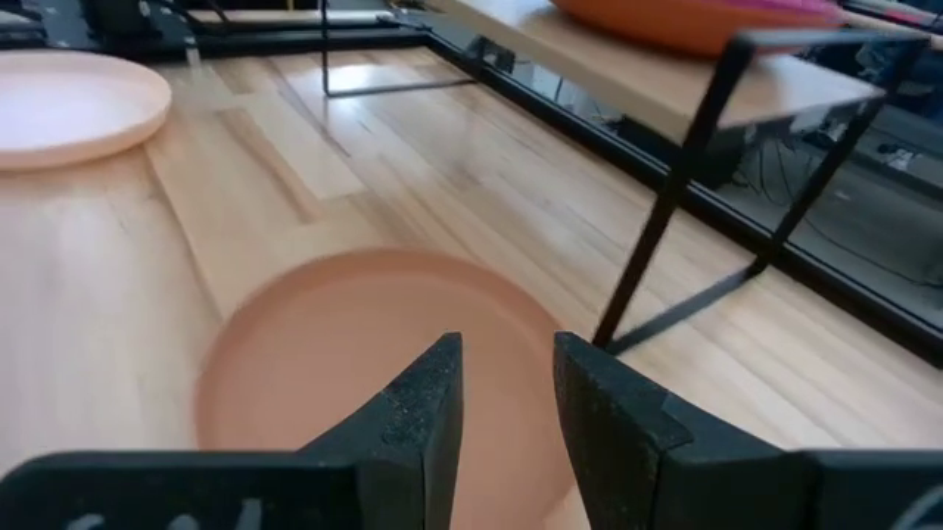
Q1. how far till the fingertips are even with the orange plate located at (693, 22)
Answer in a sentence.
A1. Projected onto the approach axis, the distance from the fingertips to the orange plate located at (693, 22) comes to 15.2 cm.

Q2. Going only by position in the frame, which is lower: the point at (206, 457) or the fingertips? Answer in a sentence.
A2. In the frame, the point at (206, 457) appears lower than the fingertips.

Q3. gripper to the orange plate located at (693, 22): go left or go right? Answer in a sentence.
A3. To reach the orange plate located at (693, 22), the hand has to go right.

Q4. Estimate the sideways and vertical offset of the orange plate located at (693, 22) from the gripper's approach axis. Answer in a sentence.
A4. The in-plane displacement from the gripper axis to the orange plate located at (693, 22) amounts to 9.4 cm to the right and 8.5 cm up.

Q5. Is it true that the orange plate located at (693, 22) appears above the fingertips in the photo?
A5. Yes.

